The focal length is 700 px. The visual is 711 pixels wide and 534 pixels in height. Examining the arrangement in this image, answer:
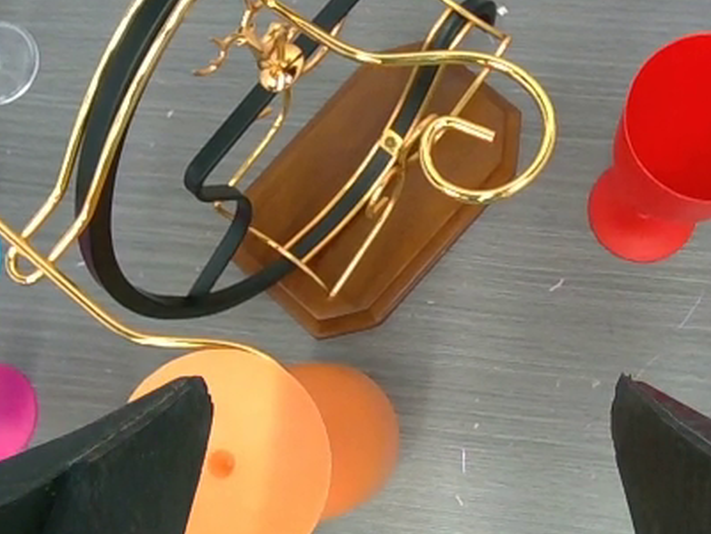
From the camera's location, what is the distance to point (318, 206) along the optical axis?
50.0 cm

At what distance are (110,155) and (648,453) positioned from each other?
0.666ft

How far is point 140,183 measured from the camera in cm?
54.3

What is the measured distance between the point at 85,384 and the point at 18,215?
5.60 inches

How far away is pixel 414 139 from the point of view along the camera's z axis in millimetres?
483

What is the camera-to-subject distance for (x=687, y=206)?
1.070 feet

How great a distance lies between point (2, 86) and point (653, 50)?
0.497 m

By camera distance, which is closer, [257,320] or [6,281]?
[257,320]

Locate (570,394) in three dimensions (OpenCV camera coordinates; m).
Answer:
(0.146, 0.087, 0.459)

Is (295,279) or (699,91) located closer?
(699,91)

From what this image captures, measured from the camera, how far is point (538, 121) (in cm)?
50.0

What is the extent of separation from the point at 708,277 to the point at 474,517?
0.229 metres

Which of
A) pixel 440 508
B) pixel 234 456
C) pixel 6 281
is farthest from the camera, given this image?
pixel 6 281

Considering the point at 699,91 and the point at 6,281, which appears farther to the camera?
the point at 6,281

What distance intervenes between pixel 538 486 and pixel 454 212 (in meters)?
0.196

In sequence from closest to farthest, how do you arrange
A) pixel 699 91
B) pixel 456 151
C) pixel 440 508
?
1. pixel 699 91
2. pixel 440 508
3. pixel 456 151

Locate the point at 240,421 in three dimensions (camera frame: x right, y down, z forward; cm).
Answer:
(-3.8, 5.1, 23.2)

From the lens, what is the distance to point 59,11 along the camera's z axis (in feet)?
1.917

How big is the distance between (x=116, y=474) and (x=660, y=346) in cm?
42.5

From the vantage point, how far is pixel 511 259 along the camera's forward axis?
48.4cm

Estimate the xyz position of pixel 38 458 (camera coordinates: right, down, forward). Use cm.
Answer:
(-4.5, 2.7, 10.0)

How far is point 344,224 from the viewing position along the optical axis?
480 millimetres

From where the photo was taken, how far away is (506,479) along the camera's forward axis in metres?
0.455
